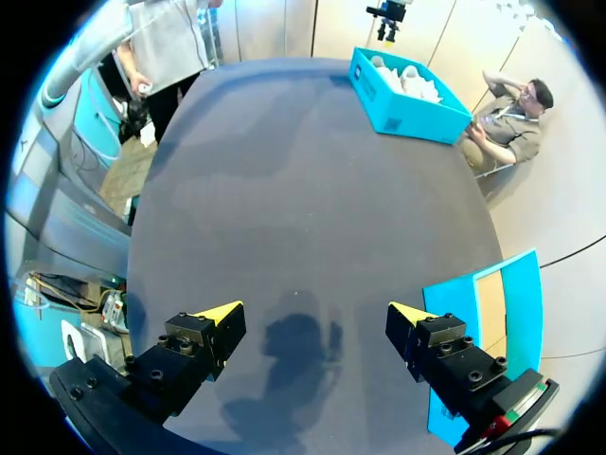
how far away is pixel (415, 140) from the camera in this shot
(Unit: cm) 49.0 cm
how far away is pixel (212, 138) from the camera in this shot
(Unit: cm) 43.5 cm
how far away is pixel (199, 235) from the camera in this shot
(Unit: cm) 34.7 cm
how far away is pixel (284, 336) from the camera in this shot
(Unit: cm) 30.1 cm
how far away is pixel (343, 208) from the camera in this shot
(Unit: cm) 39.0 cm
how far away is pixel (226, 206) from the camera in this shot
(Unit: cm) 37.2 cm
